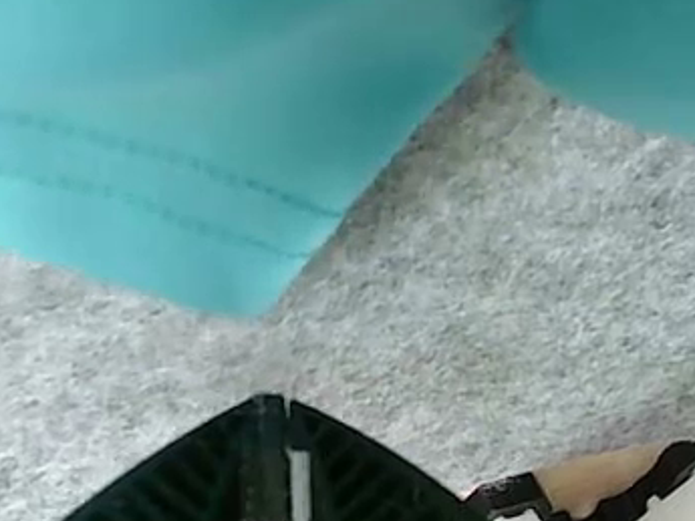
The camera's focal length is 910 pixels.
### Is the teal shirt at x=103, y=43 nearer to the point the photo was taken from than the surface at x=653, y=515? Return a boolean.
True

### the surface at x=246, y=73 or the surface at x=53, y=367 nearer to camera
The surface at x=246, y=73

### The surface at x=281, y=246 or the surface at x=440, y=324, farther from camera?
The surface at x=440, y=324

### Give me the range from the camera to the surface at x=502, y=346.
16.5 cm

### how far the surface at x=502, y=346 from the teal shirt at x=103, y=43
9.6 cm

### distance from camera to the surface at x=571, y=135?
13.1 cm

